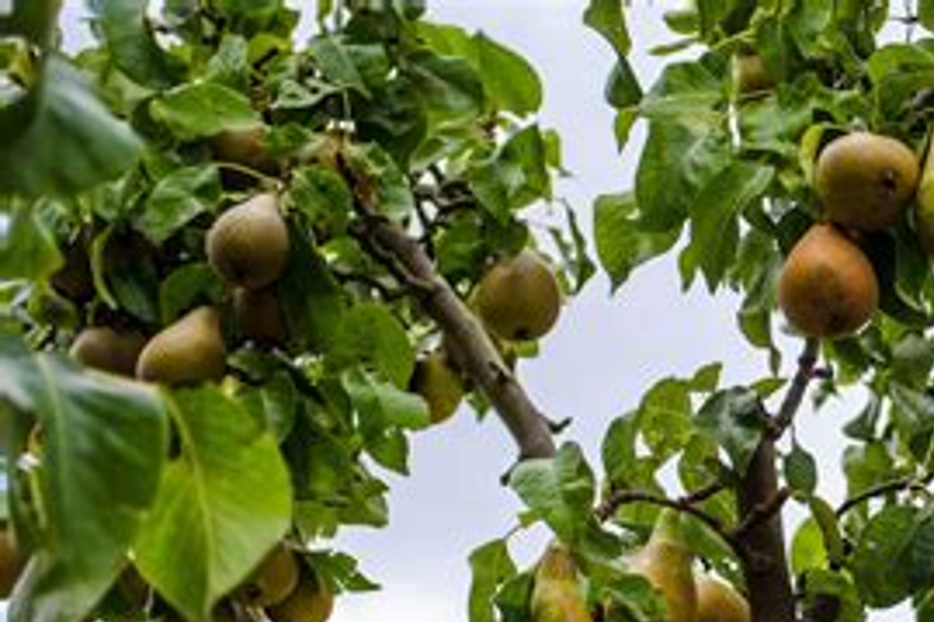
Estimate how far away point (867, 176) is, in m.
2.471
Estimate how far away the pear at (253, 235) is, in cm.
255.5
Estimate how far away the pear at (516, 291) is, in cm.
281.2
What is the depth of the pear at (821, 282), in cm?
248.4
